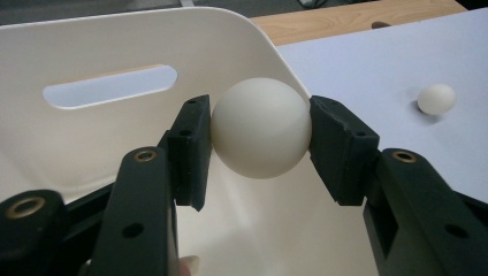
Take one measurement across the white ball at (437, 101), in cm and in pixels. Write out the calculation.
Physical size ~ 3.7 cm
Edge pixels: (437, 84), (437, 114)
Size in pixels = 114 - 84 = 30 px
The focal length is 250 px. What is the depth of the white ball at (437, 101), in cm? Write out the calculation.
Depth = focal length * physical size / size in pixels = 250 * 3.7 / 30 = 30.8 cm
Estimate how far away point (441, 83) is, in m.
0.37
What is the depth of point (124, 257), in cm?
4.7
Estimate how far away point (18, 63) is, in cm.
13.7
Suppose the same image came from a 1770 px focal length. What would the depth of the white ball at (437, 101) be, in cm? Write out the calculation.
Depth = focal length * physical size / size in pixels = 1770 * 3.7 / 30 = 218.3 cm
